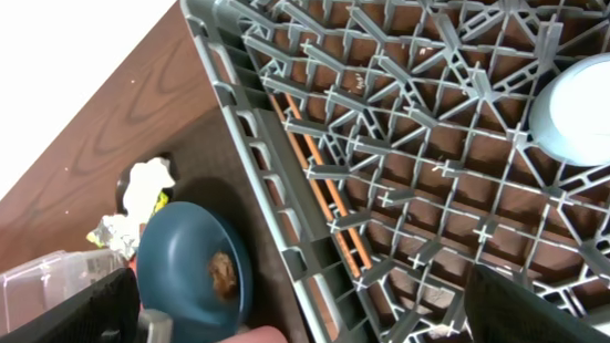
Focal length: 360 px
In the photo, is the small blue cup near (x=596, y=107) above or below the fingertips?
above
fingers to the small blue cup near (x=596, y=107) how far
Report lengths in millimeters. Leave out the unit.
217
